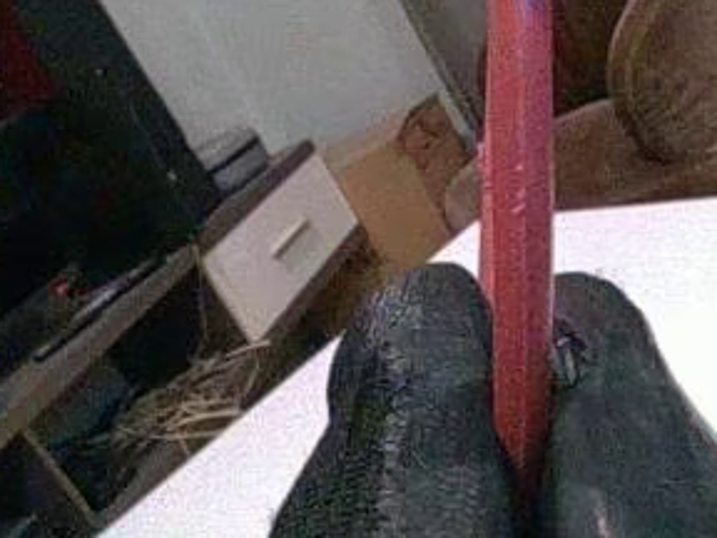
(1) how far away is point x=636, y=322 from the camera in this shot
A) 161 mm
B) 323 mm
C) 80 mm
Solution: C)
(2) Need depth of point x=598, y=457 from the camera.
A) 66 mm
B) 17 mm
C) 34 mm
Solution: A)
(3) distance camera point x=504, y=524
A) 33 mm
B) 8 mm
C) 17 mm
D) 66 mm
Solution: D)
(4) Point x=297, y=529 — depth?
A) 126 mm
B) 67 mm
Solution: B)
(5) For the log: distance between point x=598, y=457 and point x=481, y=432?
Solution: 8 mm
(6) Please report the distance between the lens and point x=588, y=307.
A) 38 mm
B) 81 mm
Solution: B)
(7) how far away is point x=481, y=432 from the camera in this shot
A) 42 mm
B) 70 mm
Solution: B)
(8) Is point x=407, y=407 less than 33 mm away from where the picture was taken?
A) Yes
B) No
Solution: B)
